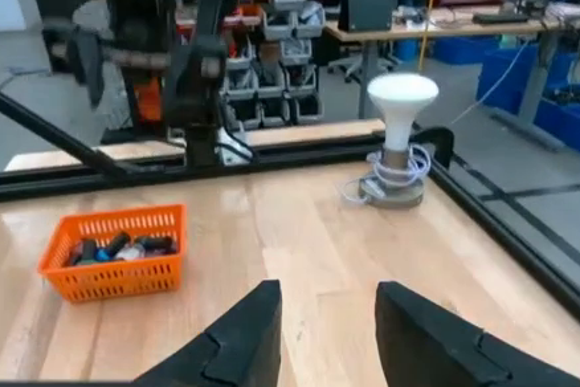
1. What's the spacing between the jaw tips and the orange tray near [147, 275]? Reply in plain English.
About 39.6 centimetres from the orange tray near [147, 275].
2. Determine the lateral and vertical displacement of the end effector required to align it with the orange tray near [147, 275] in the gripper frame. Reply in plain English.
The gripper should go 16.1 centimetres to the left and 16.5 centimetres down.
